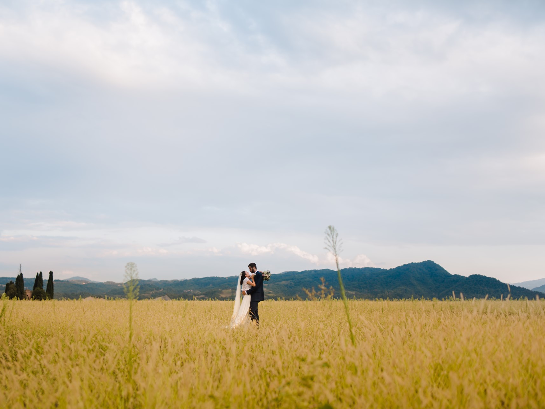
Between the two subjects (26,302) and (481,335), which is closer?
(481,335)

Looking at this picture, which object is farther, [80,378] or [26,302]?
[26,302]

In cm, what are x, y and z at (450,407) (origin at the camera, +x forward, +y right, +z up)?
(270, 147, -168)

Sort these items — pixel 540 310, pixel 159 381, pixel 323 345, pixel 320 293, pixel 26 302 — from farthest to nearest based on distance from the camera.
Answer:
1. pixel 26 302
2. pixel 540 310
3. pixel 320 293
4. pixel 323 345
5. pixel 159 381

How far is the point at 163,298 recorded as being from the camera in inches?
860

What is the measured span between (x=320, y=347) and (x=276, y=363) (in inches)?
56.1

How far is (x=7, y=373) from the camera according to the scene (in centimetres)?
361

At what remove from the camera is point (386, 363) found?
365cm

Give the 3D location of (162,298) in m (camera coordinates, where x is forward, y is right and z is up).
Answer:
(20.18, -7.07, -6.11)

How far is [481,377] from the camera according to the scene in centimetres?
335

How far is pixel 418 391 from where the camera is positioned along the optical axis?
2.87 metres

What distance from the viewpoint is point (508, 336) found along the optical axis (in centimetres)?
462

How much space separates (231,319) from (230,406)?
6722 mm

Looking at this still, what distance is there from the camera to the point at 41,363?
4378 mm

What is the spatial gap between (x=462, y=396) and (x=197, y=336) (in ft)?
14.5

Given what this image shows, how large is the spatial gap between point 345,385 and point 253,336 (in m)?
3.22

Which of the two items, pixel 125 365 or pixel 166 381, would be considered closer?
pixel 166 381

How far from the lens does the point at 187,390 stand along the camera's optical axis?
9.43 ft

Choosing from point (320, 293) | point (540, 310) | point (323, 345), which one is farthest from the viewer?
point (540, 310)

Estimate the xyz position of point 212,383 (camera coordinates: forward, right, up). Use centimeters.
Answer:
(342, -66, -194)

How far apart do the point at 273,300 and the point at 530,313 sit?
1259cm

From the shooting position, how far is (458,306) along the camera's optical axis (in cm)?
1355

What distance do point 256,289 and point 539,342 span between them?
6214 millimetres
